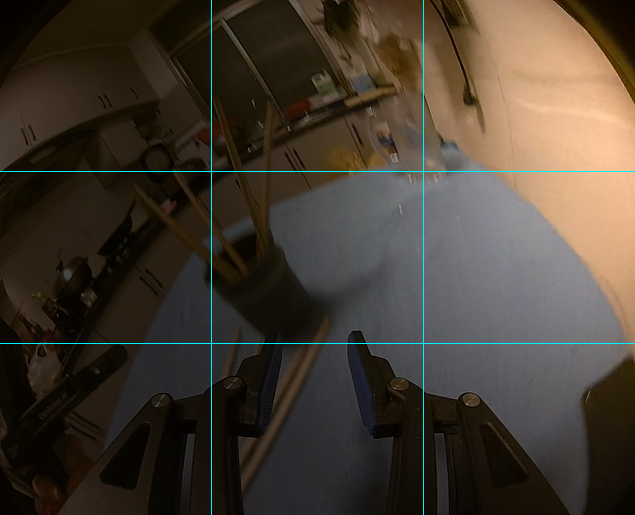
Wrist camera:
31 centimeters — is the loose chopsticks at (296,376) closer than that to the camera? Yes
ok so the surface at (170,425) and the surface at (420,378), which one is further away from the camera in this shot The surface at (420,378)
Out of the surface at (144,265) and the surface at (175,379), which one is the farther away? The surface at (144,265)
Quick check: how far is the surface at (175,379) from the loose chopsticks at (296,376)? 20.2 centimeters
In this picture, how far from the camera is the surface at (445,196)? 30.9 centimeters
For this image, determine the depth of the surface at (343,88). 140.2 centimeters
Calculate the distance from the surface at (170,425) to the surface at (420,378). 17.1 centimeters
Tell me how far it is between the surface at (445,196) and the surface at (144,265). 124.3 centimeters
